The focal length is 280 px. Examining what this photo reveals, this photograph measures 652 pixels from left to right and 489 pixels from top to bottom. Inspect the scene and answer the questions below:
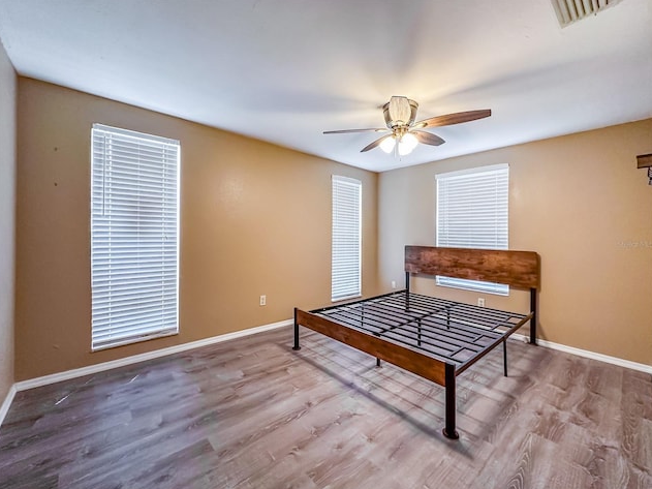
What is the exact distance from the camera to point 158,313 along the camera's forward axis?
2769mm

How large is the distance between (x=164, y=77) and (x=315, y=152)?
2.11 m

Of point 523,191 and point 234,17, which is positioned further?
point 523,191

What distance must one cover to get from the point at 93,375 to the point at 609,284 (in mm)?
4912

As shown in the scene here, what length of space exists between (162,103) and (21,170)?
1.17 metres

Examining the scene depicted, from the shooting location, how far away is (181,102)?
98.4 inches

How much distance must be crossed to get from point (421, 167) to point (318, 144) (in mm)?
1776

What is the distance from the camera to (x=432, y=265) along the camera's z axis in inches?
159

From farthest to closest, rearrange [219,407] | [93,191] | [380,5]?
[93,191]
[219,407]
[380,5]

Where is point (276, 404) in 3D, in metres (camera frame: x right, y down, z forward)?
(-0.36, 1.17, 2.04)

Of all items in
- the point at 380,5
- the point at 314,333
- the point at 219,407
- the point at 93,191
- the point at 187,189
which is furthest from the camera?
the point at 314,333

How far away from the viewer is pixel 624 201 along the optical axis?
272cm

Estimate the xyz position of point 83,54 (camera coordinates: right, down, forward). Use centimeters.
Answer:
(-161, -126, 184)

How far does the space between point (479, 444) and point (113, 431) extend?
89.1 inches

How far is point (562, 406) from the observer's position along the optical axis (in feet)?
6.67

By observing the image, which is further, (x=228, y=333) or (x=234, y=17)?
(x=228, y=333)

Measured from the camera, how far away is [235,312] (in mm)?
3304

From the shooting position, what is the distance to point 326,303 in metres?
4.31

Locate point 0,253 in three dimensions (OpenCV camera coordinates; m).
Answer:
(-2.10, 0.06, 1.79)

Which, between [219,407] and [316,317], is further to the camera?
[316,317]

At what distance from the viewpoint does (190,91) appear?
7.53 feet

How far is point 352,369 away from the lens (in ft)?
8.48

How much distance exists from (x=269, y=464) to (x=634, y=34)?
313cm
